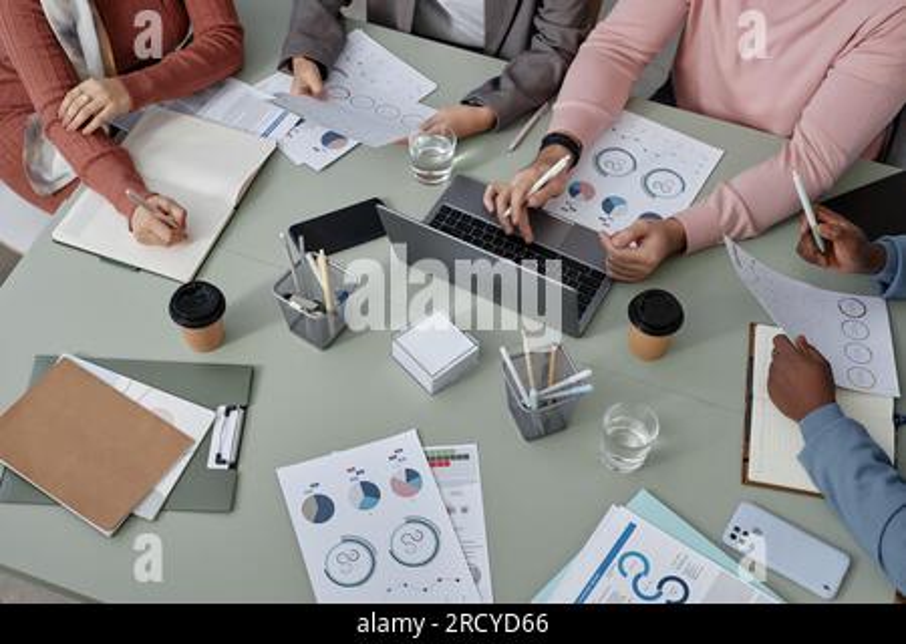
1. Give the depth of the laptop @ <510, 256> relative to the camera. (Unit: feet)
6.3 ft.
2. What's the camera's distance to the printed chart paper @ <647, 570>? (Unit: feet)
5.4 ft.
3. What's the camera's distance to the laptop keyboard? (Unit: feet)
6.3 ft.
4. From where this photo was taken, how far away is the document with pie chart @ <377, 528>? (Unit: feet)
5.6 ft.
